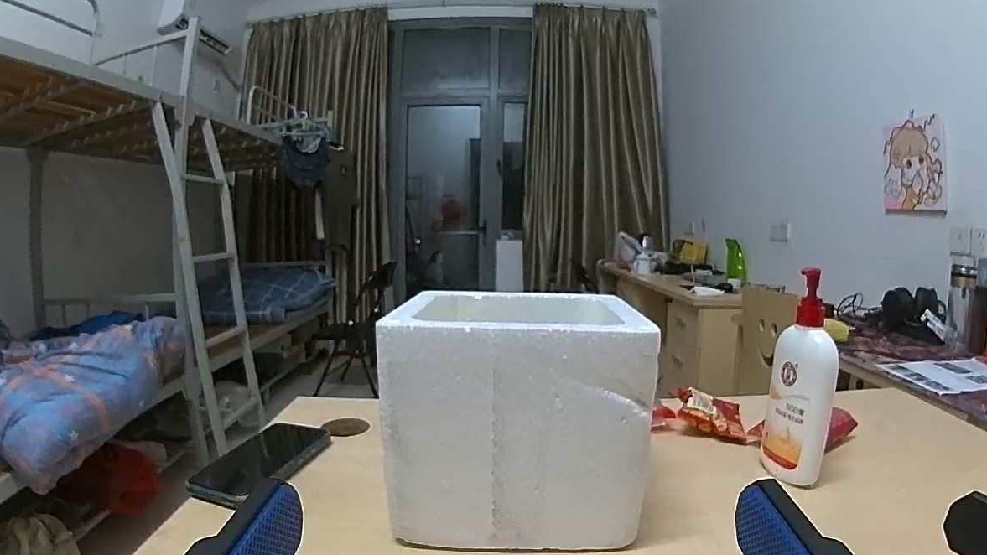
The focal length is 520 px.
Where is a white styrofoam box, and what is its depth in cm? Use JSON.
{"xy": [516, 404], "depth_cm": 31.1}
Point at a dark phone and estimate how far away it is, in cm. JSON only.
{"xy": [278, 449], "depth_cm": 45.3}
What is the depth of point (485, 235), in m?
3.839
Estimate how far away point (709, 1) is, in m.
2.512
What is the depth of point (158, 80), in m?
2.361
